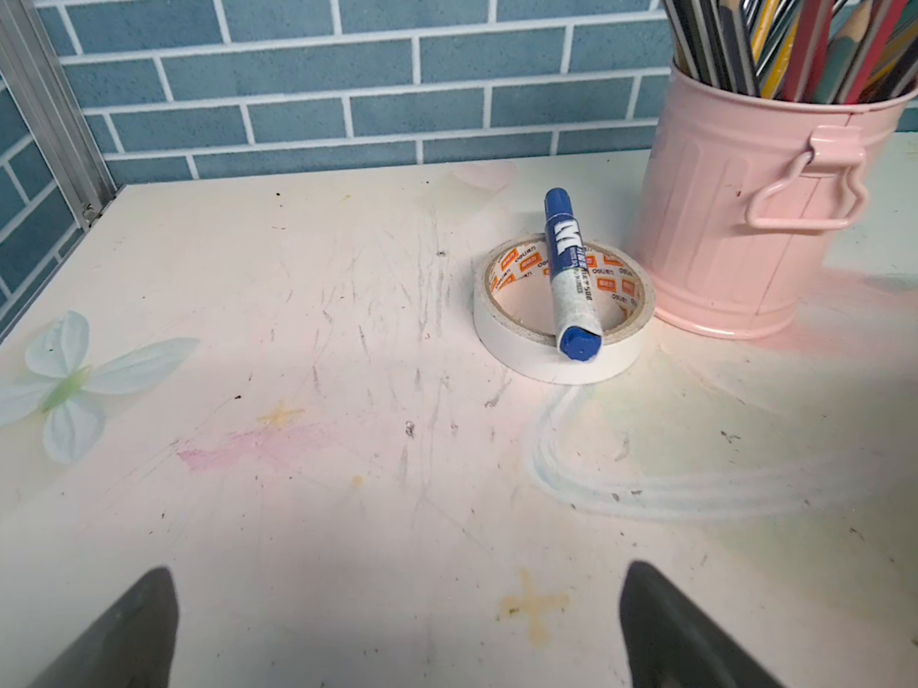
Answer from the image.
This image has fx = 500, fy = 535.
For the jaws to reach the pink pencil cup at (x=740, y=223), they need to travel 15.9 cm right, 1.2 cm up and 15.4 cm forward.
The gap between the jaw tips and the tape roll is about 17.5 cm.
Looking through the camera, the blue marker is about 24.7 cm away.
